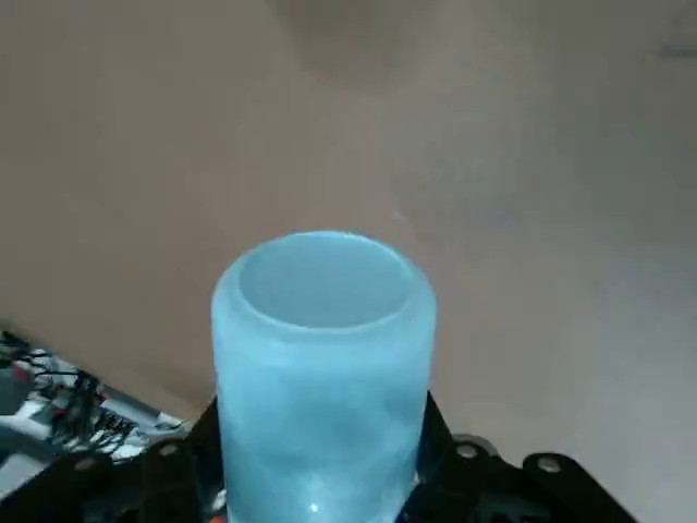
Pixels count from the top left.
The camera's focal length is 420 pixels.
How far back from the lens is pixel [466, 466] (cm)? A rough figure will do. Don't use digits.

ten centimetres

Pick the farther one: pixel [567, 40] or the blue cup at [323, 361].

pixel [567, 40]

For this photo, is pixel [316, 243] or pixel [45, 391] closer to the camera?

pixel [316, 243]

Say the depth of pixel [270, 368]. Measure in cm. A rough figure will do. Don't use digits.

nine centimetres

For this image, determine the depth of pixel [375, 496]. Measure in cm. A rough figure will do. Don't use digits.

eleven centimetres

